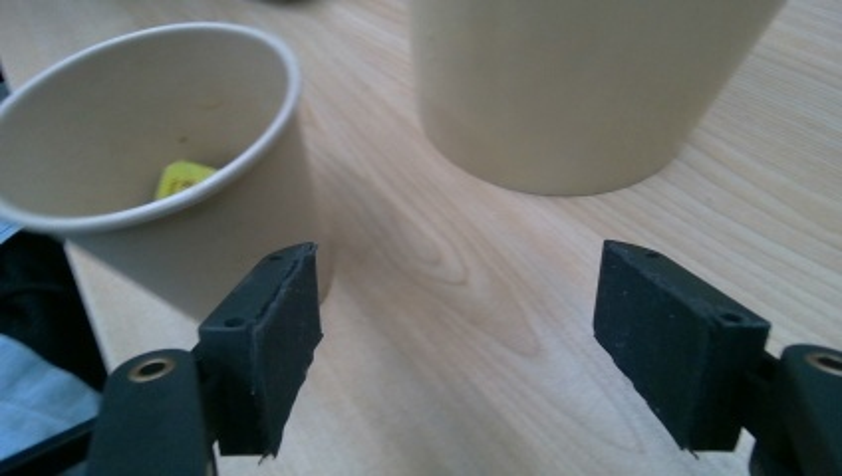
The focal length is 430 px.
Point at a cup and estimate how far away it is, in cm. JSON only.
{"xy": [177, 94], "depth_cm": 13.3}
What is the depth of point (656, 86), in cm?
14.2
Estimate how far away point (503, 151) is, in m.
0.172
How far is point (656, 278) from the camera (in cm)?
7.9
